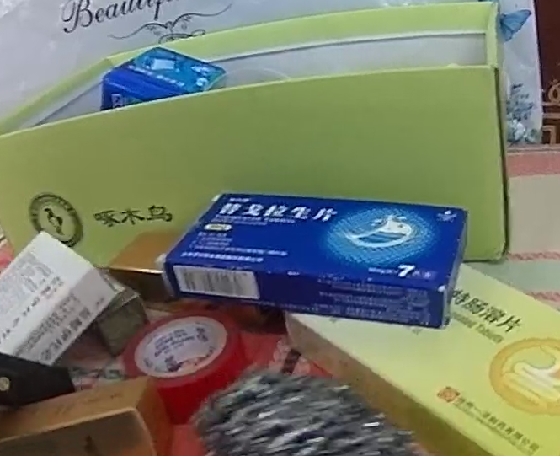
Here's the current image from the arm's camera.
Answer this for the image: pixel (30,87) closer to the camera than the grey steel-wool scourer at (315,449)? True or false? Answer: False.
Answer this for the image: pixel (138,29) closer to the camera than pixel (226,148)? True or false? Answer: False.
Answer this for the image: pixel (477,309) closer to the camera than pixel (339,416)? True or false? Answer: False.
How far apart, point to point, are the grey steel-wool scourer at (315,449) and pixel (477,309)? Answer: 10.3 centimeters.
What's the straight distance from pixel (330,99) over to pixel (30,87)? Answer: 33.3 centimeters.
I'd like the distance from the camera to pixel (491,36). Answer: 27.6 centimeters.
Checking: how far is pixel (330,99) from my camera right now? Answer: 25.0 centimeters.
